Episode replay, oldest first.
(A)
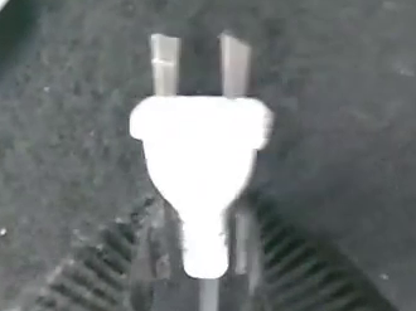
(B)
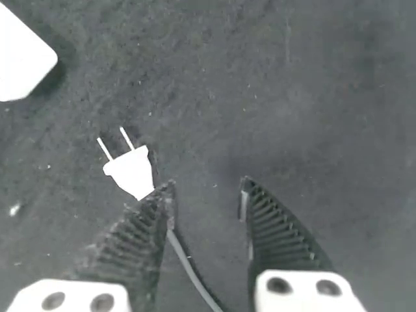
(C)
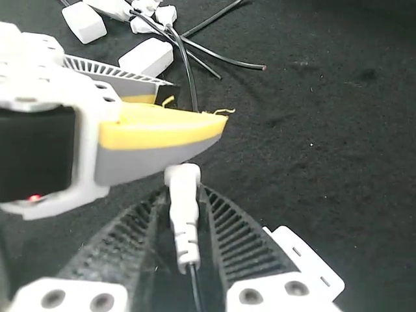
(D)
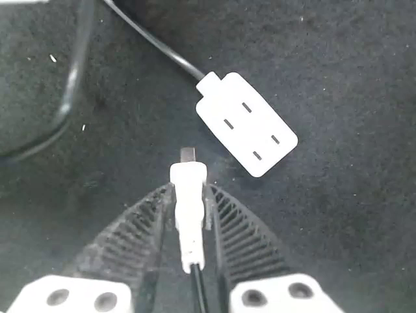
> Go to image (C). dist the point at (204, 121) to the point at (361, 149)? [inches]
6.8in.
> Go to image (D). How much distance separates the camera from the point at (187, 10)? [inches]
6.0in.
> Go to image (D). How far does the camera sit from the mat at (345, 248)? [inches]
6.9in.
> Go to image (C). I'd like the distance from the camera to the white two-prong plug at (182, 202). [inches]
4.6in.
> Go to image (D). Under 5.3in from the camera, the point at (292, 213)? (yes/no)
No.
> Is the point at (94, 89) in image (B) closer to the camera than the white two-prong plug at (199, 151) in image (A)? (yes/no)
No.
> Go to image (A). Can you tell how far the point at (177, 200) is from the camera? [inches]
4.5in.
